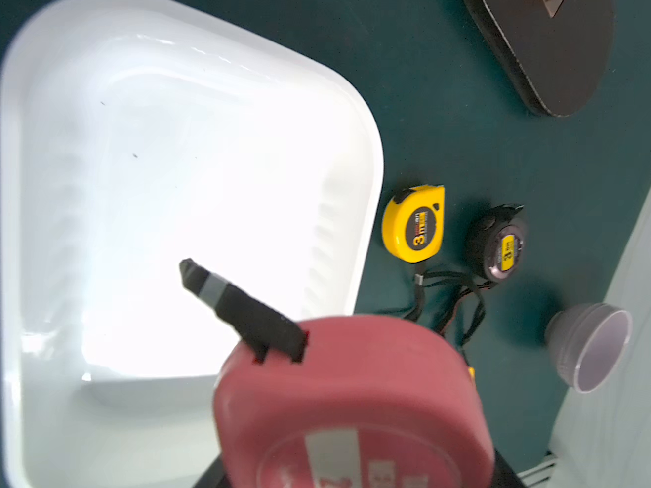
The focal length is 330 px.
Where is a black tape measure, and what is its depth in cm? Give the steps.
Pixel: (495, 245)
Opposite edges: (490, 281), (500, 206)
Span in pixels = sqrt((500 - 490)**2 + (281 - 206)**2) = 76 px
Actual span ~ 6.8 cm
Depth = focal length * actual span / span in pixels = 330 * 6.8 / 76 = 29.5 cm
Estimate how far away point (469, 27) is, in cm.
25.9
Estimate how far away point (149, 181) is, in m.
0.19
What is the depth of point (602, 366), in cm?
44.6
